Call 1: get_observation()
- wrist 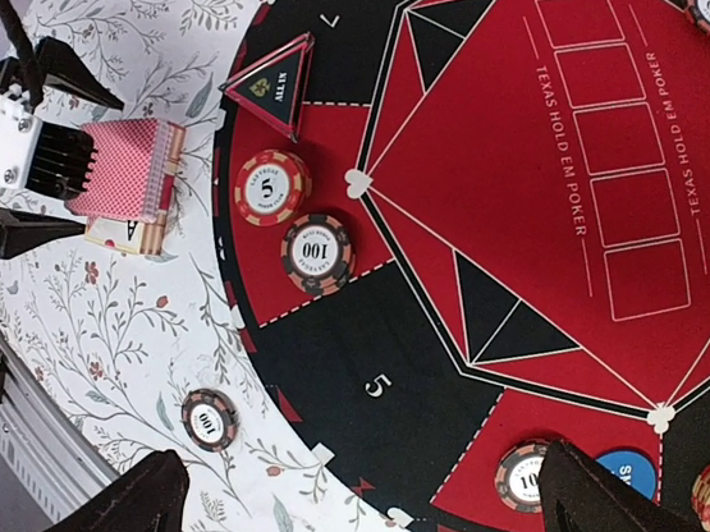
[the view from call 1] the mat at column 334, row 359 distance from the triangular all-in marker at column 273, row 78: 0.17 meters.
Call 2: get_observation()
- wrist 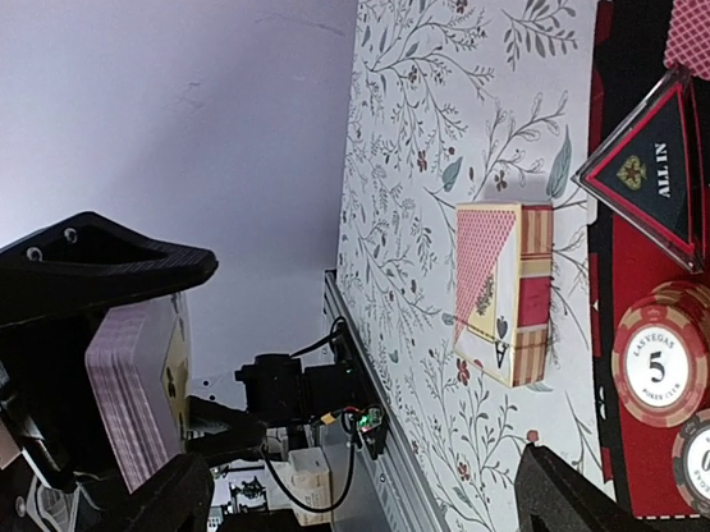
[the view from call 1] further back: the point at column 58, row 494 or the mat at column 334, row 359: The point at column 58, row 494.
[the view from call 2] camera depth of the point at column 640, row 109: 0.13 meters.
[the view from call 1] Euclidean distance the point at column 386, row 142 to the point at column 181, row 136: 0.14 meters.
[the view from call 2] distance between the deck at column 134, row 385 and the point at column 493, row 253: 0.18 meters.
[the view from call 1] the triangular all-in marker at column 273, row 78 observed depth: 0.25 meters.
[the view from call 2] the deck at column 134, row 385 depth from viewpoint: 0.09 meters.
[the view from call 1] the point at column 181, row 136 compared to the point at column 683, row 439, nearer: The point at column 683, row 439.
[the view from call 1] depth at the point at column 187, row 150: 0.27 meters.
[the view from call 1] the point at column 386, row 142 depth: 0.23 meters.
